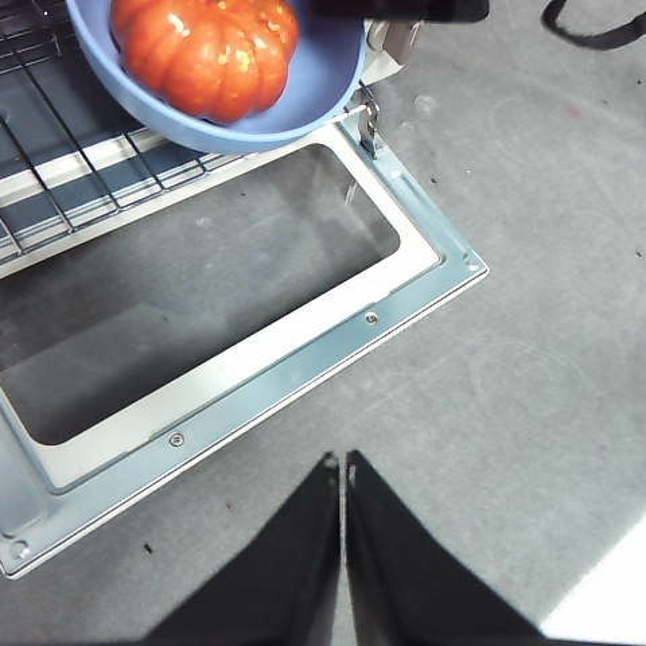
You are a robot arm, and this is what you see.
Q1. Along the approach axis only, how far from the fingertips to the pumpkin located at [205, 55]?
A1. 7.4 inches.

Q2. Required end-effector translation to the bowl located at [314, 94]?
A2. 0.6 inches to the left, then 2.8 inches up, then 9.0 inches forward.

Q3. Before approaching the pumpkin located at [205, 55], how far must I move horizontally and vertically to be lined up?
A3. 2.4 inches to the left, then 3.4 inches up.

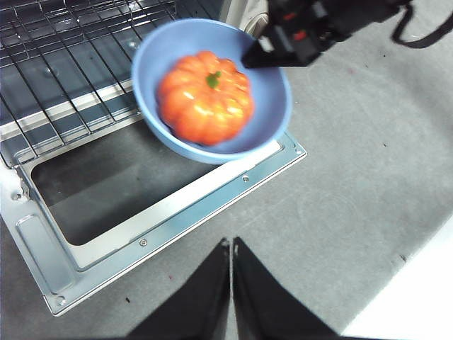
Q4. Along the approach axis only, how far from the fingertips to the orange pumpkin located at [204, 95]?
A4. 7.3 inches.

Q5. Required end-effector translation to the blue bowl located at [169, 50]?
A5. 2.4 inches to the left, then 2.8 inches up, then 8.8 inches forward.

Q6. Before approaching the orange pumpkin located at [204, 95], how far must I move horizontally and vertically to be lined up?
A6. 1.0 inches to the left, then 1.3 inches up.

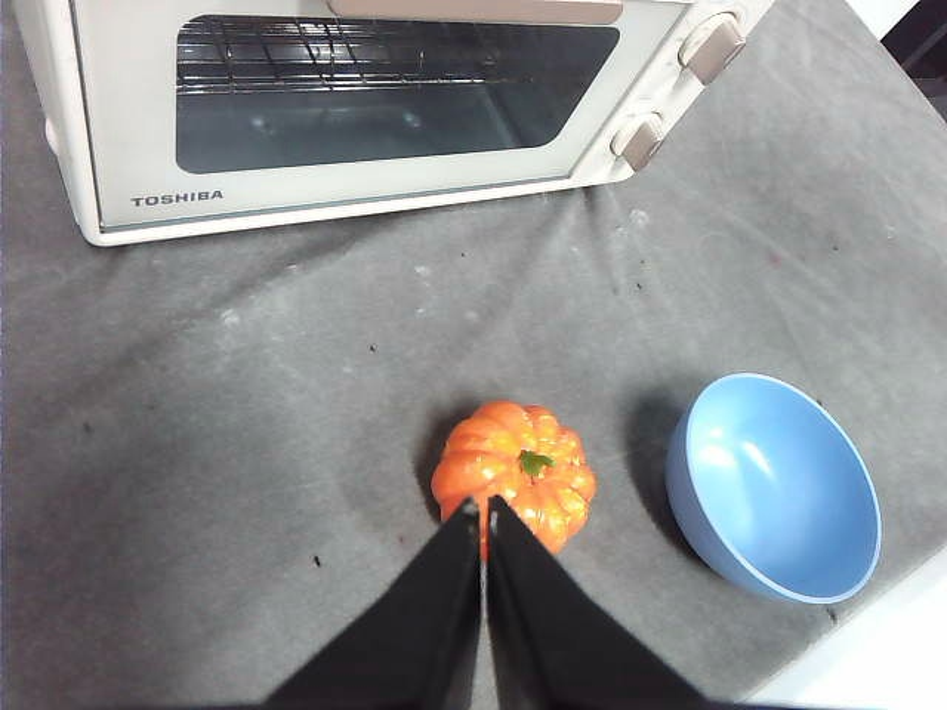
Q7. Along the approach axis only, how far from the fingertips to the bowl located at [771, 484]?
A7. 11.2 inches.

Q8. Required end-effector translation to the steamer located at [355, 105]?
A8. 3.4 inches to the left, then 2.8 inches up, then 14.5 inches forward.

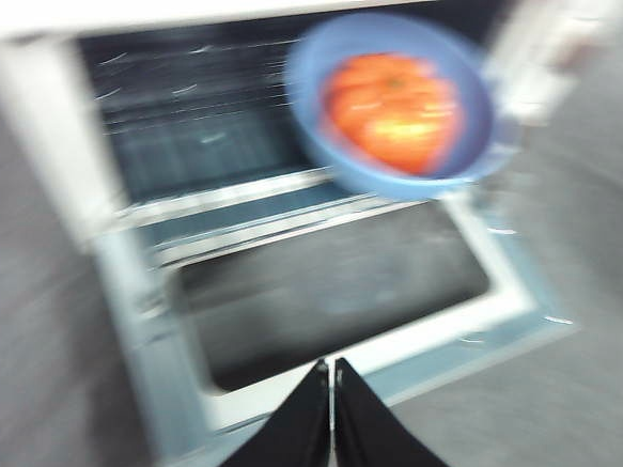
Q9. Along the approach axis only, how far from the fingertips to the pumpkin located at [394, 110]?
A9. 8.4 inches.

